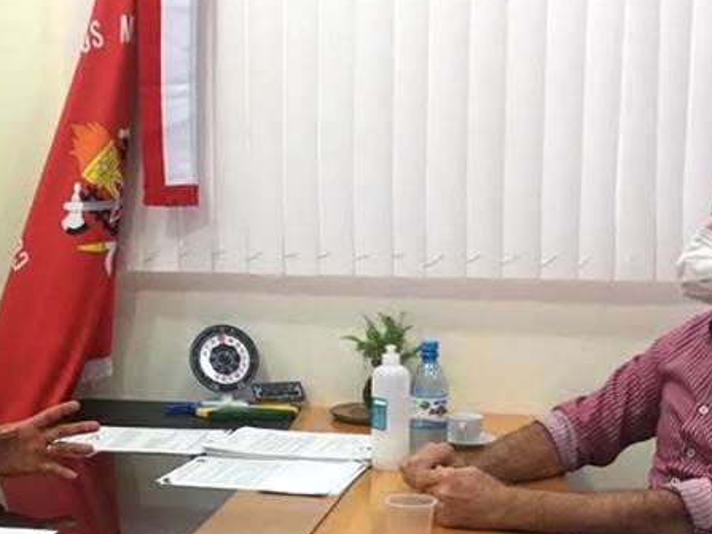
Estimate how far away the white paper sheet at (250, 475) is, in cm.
228.9
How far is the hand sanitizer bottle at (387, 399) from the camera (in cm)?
237.3
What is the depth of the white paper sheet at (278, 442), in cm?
252.0
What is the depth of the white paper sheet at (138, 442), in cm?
257.2
